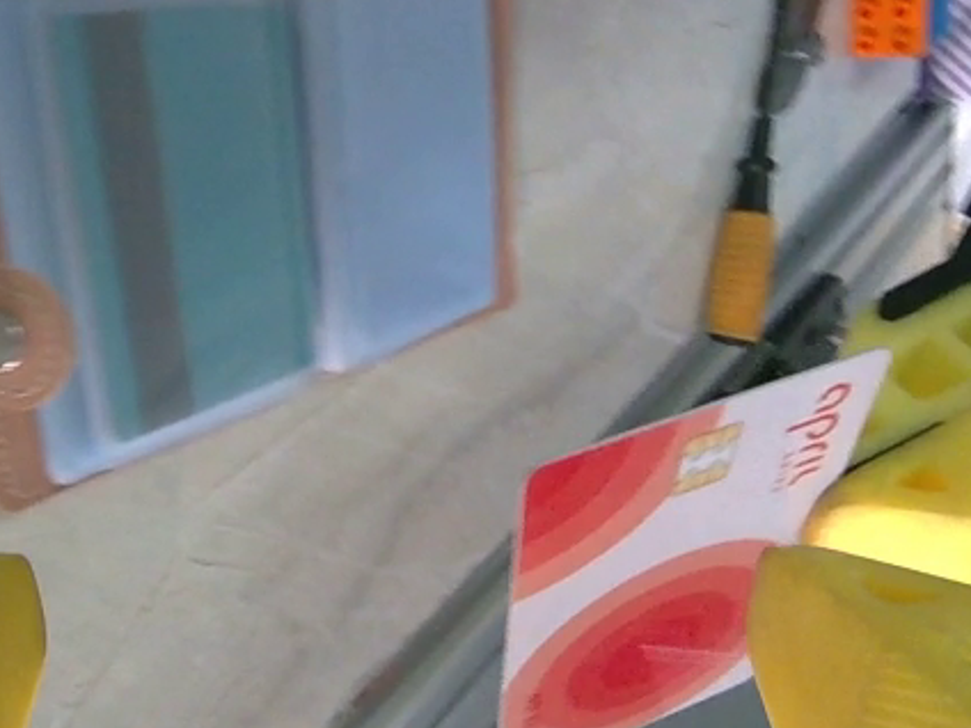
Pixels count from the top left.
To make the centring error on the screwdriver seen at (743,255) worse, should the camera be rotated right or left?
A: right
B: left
B: left
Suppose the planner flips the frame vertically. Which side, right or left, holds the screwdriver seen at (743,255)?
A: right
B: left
A: right
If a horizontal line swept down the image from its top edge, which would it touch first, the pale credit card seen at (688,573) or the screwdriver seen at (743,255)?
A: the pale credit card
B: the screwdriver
B: the screwdriver
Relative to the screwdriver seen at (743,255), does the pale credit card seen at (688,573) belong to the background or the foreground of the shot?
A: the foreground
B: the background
A: the foreground
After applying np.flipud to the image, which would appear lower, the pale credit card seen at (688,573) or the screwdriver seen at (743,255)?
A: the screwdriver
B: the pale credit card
A: the screwdriver
